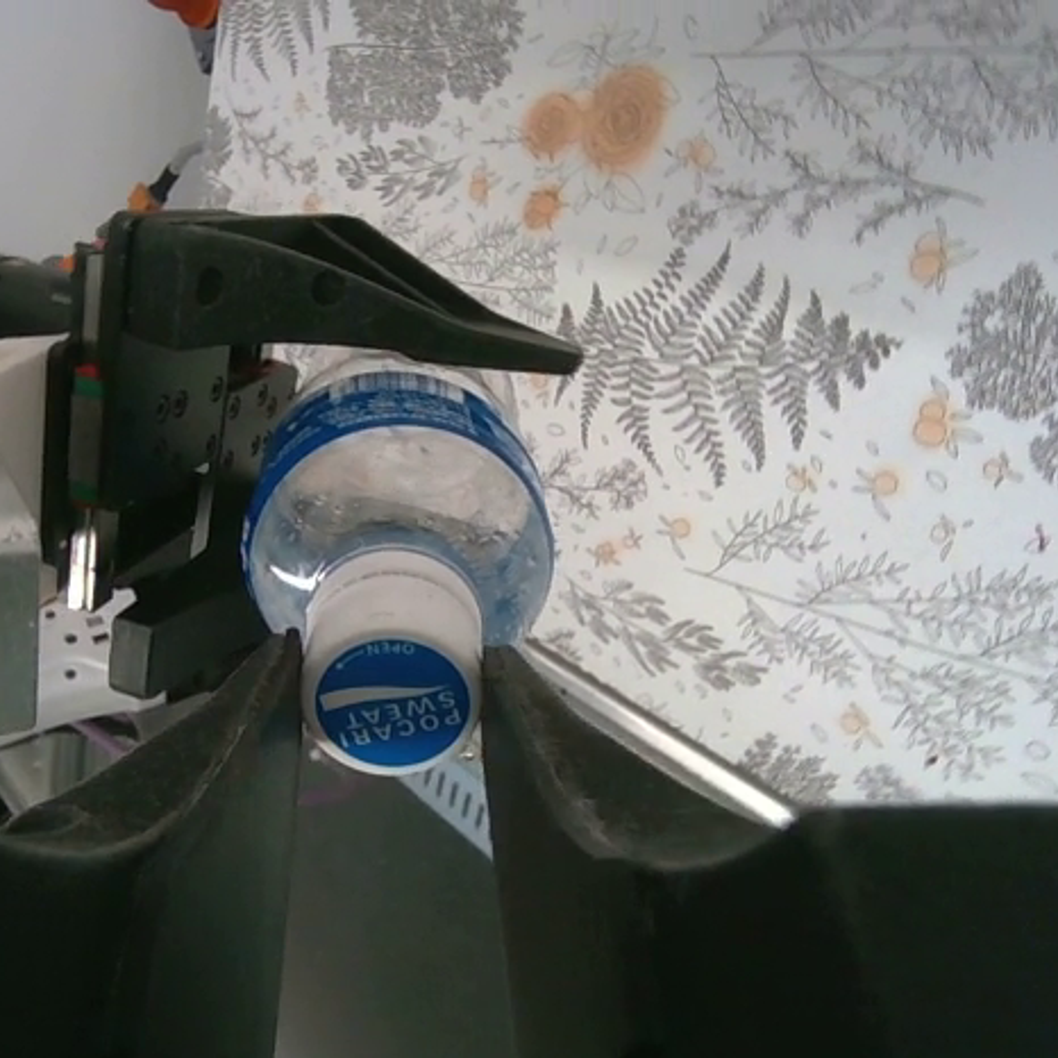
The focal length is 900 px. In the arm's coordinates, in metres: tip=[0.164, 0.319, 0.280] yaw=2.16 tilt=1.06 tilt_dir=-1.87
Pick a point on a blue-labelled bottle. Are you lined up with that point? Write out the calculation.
Blue-labelled bottle: pixel (396, 532)
Where the gripper would land if it went straight down: (393, 656)
Gap right in the image ≈ -0.016 m
Gap up in the image ≈ 0.019 m
Image right, in the arm's axes = (cos(yaw), sin(yaw)) = (cos(2.16), sin(2.16)) = (-0.556, 0.831)
Image up, in the arm's axes = (-sin(yaw), cos(yaw)) = (-0.831, -0.556)
Move = gap right × image right + gap up × image up = -0.016 × (-0.556, 0.831) + 0.019 × (-0.831, -0.556) = (-0.007, -0.024) m
Goal = tip + move = (0.164, 0.319) + (-0.007, -0.024) = (0.157, 0.295) m
Distance to move = √((-0.007)² + (-0.024)²) = 0.025 m
Lined up (within 0.02 m)? 0.025 ≥ 0.02, so no
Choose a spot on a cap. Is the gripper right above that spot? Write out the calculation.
Cap: pixel (391, 641)
Where the gripper would land if it went straight down: (393, 656)
Gap right in the image ≈ 0.010 m
Gap up in the image ≈ 0.006 m
Image right, in the arm's axes = (cos(yaw), sin(yaw)) = (cos(2.16), sin(2.16)) = (-0.556, 0.831)
Image up, in the arm's axes = (-sin(yaw), cos(yaw)) = (-0.831, -0.556)
Move = gap right × image right + gap up × image up = 0.010 × (-0.556, 0.831) + 0.006 × (-0.831, -0.556) = (-0.011, 0.005) m
Goal = tip + move = (0.164, 0.319) + (-0.011, 0.005) = (0.153, 0.324) m
Distance to move = √((-0.011)² + 0.005²) = 0.012 m
Lined up (within 0.02 m)? 0.012 < 0.02, so yes
